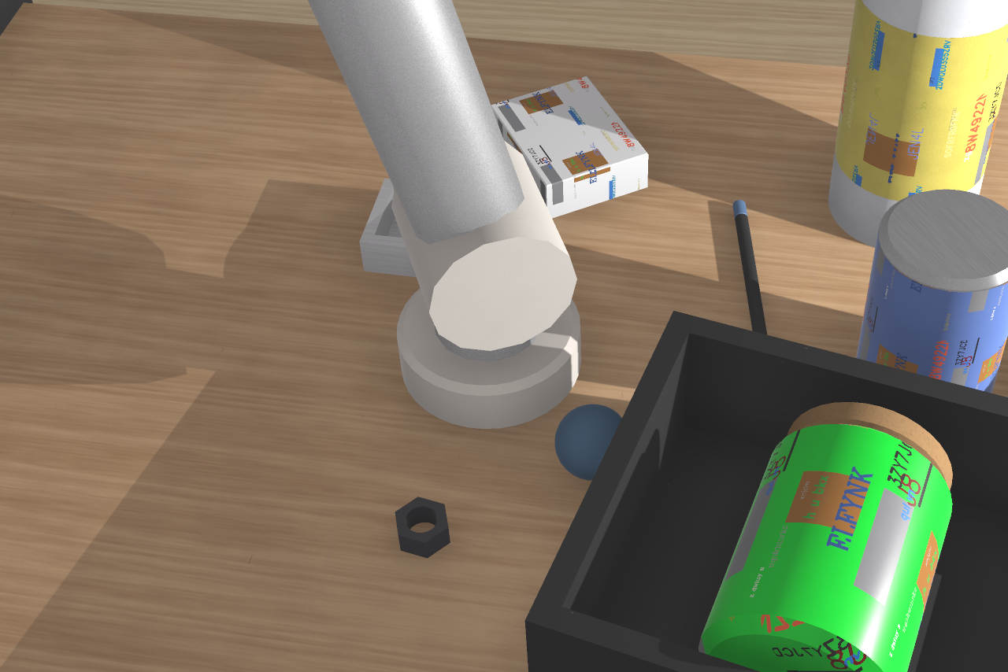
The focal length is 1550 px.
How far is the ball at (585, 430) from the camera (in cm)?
80.8
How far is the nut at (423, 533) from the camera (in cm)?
80.0
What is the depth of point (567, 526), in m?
0.798
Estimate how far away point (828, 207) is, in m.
0.955
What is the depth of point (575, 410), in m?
0.805
